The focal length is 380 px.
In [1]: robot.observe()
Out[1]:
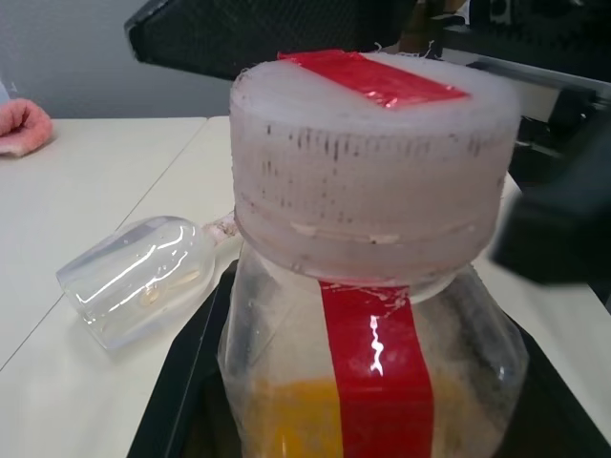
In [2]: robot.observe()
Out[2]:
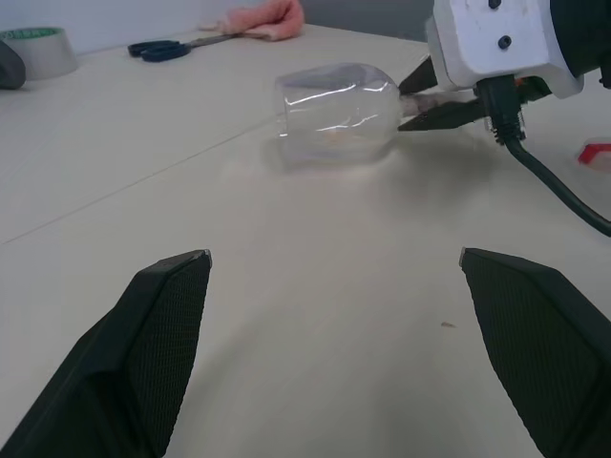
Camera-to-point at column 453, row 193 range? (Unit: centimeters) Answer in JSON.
{"answer_cm": 25.4}
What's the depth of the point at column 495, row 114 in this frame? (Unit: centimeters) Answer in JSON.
{"answer_cm": 17.6}
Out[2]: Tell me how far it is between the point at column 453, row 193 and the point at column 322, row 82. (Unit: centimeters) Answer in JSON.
{"answer_cm": 11.8}
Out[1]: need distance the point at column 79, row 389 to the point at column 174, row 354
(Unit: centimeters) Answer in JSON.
{"answer_cm": 19.7}
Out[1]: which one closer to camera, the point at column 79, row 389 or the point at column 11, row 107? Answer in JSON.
{"answer": "point at column 79, row 389"}
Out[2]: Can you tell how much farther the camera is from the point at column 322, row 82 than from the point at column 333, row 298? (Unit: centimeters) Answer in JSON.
{"answer_cm": 7.7}
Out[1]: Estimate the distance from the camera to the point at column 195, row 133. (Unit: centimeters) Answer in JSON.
{"answer_cm": 51.9}
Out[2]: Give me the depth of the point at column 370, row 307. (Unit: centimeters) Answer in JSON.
{"answer_cm": 17.7}
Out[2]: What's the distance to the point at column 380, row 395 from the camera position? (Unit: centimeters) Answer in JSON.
{"answer_cm": 14.2}
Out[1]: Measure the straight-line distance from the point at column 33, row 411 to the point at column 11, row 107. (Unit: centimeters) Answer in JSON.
{"answer_cm": 45.6}
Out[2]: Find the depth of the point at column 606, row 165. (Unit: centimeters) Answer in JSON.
{"answer_cm": 28.0}
